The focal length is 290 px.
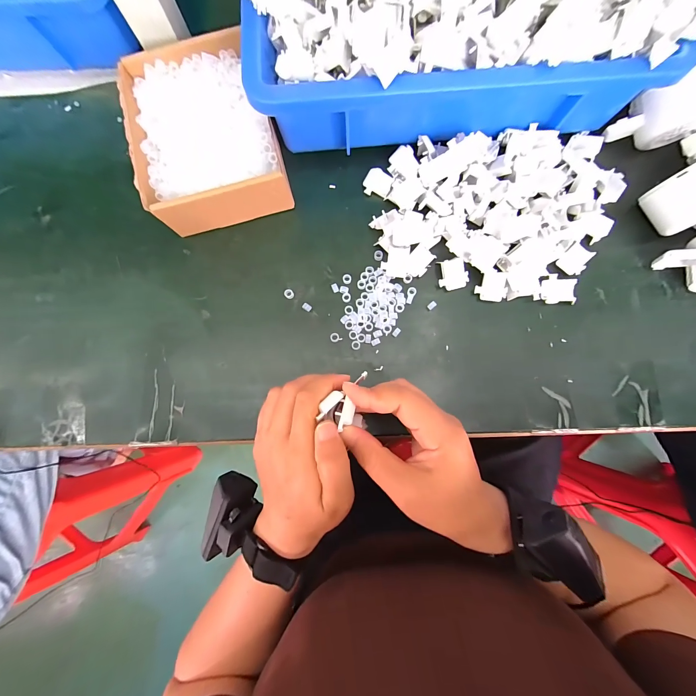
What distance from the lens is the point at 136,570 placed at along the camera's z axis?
105.0 cm

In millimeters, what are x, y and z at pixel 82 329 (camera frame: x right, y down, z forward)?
(-281, -19, 311)

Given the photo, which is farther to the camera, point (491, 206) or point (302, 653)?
point (491, 206)

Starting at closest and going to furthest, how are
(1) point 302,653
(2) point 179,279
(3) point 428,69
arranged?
(1) point 302,653, (3) point 428,69, (2) point 179,279

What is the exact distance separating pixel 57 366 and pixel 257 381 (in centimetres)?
21.1

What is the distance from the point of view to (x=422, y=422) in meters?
0.197

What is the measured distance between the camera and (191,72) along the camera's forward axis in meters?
0.302

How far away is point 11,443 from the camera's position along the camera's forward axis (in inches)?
11.72

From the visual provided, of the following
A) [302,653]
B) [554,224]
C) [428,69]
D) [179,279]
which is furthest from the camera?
[179,279]

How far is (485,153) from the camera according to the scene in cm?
29.3

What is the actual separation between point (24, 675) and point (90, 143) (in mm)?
2018

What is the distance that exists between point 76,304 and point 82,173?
0.155 m

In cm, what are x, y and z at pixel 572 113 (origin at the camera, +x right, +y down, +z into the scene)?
(20.7, -21.7, 27.2)

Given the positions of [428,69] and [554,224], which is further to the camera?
[554,224]

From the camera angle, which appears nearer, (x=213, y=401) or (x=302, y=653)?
(x=302, y=653)

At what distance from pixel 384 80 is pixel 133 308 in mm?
319

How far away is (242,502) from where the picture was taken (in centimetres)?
25.5

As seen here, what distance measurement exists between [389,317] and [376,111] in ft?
0.675

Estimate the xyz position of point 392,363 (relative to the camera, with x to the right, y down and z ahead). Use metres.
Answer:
(0.045, 0.016, 0.297)

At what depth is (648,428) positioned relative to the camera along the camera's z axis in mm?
281

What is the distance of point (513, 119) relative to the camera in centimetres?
29.5

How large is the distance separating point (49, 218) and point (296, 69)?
317mm

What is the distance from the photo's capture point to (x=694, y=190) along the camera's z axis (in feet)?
0.856
